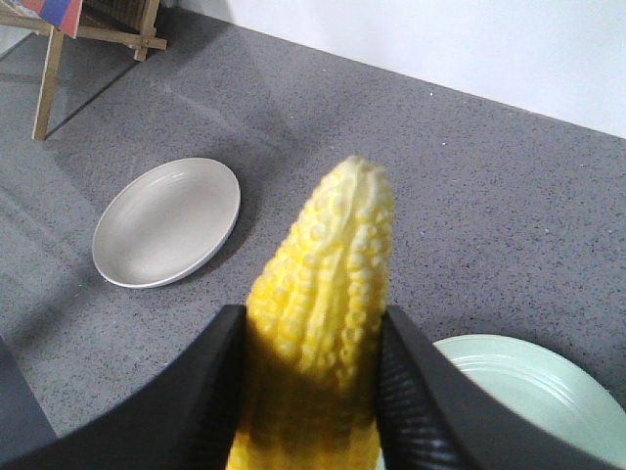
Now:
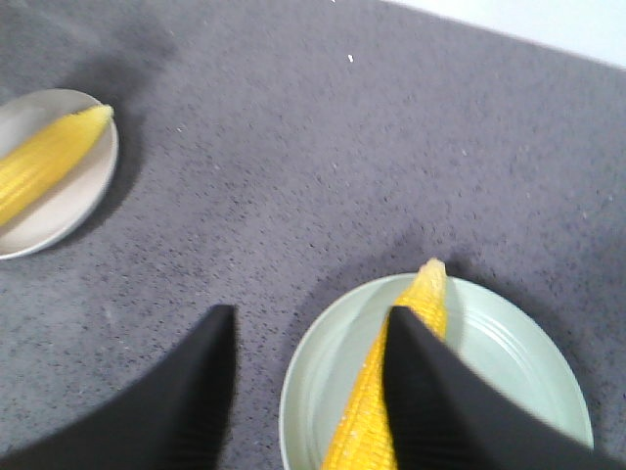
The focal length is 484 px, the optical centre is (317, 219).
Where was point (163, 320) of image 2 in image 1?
hidden
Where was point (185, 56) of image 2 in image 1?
[301, 136]
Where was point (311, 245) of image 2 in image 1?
[395, 301]
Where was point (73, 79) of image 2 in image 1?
[210, 150]
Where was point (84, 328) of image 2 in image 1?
hidden
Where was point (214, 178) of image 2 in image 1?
hidden
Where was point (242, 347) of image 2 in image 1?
hidden
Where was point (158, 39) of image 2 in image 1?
[281, 123]
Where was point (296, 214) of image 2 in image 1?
hidden
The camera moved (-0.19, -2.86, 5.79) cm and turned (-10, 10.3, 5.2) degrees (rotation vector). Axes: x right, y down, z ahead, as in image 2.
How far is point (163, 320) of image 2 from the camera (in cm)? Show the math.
Match in image 1: hidden, so can't triangulate
Depth by eye ≈ 38.6 cm
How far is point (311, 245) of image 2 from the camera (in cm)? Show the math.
Match in image 1: (395, 301)
Lens distortion: small
With the camera's turn undone = (395, 301) rotated by (10, -10.3, -5.2) degrees = (310, 212)
Shift in y = 212 − 245 = -33 px
Pixels from centre = 212 − 219 = -7 px
Depth = (focal length × move down − pixels from centre × move ahead) / shift = (484 × (-2.86) − (-7) × 5.79) / (-33) = (-1384.24 − (-40.53)) / (-33) = -1343.71 / (-33) = 40.7 cm
